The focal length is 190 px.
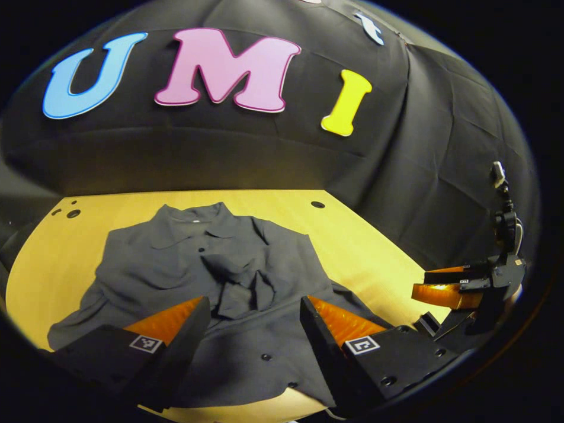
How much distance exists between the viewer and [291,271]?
322mm

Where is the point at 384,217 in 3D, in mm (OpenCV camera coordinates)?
(438, 24, 727)

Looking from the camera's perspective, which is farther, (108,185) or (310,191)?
(310,191)

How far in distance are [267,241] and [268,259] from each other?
0.07 m

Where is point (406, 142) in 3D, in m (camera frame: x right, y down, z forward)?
(0.519, -0.315, 0.603)

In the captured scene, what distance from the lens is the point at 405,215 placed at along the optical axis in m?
0.65

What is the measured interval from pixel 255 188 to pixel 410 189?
1.987 ft

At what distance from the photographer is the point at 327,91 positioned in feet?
1.60

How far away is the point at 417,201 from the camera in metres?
0.60

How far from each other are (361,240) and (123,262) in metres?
0.61

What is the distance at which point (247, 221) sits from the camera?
1.625ft

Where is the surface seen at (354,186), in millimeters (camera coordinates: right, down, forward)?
(338, -128, 828)

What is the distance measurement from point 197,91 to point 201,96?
21 millimetres

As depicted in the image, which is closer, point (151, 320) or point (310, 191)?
point (151, 320)

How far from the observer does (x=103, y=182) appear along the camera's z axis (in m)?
0.40

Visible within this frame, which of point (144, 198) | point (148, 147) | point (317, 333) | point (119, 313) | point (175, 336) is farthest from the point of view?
point (144, 198)

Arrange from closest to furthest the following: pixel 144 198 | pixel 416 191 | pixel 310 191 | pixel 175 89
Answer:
pixel 175 89 → pixel 144 198 → pixel 416 191 → pixel 310 191

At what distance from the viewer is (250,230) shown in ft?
1.55

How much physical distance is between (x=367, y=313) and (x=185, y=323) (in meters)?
0.31

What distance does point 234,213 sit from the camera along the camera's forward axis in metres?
0.52

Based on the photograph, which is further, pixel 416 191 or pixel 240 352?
pixel 416 191

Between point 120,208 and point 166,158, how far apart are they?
0.22 m

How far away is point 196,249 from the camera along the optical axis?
1.210 ft
